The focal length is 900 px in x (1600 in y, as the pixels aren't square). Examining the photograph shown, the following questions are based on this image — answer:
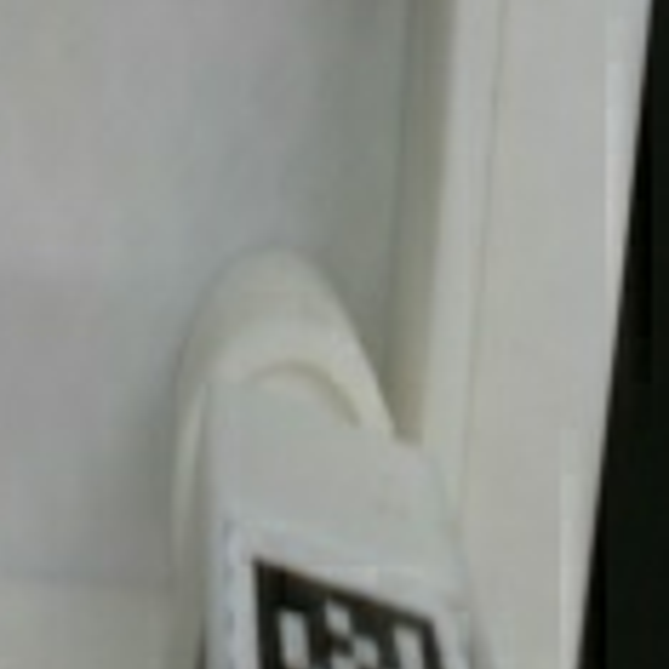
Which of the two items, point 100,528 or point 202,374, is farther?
point 100,528

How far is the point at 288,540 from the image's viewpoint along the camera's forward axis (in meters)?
0.096

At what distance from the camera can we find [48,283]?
0.147m

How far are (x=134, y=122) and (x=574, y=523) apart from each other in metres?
0.077

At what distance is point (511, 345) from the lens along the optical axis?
0.132 metres

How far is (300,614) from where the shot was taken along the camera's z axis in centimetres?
8.9

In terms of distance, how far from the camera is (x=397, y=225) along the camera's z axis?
5.99 inches

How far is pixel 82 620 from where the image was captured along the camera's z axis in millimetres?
149

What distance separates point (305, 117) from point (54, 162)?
0.041 meters

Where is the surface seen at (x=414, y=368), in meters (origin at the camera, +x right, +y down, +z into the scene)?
(0.012, 0.003, 0.138)

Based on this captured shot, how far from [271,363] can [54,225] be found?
4.3 centimetres

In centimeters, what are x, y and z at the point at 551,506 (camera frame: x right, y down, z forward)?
(3.2, 1.4, 13.5)

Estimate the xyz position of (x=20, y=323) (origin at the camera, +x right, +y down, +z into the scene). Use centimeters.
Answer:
(-5.2, -0.1, 14.7)

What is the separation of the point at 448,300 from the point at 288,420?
0.031 meters

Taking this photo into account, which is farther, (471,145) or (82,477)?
(82,477)

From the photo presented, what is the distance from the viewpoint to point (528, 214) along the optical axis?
0.129 meters

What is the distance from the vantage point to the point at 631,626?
173mm

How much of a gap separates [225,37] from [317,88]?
0.052 feet

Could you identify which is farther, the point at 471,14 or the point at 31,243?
the point at 31,243

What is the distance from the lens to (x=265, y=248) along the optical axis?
0.498 ft
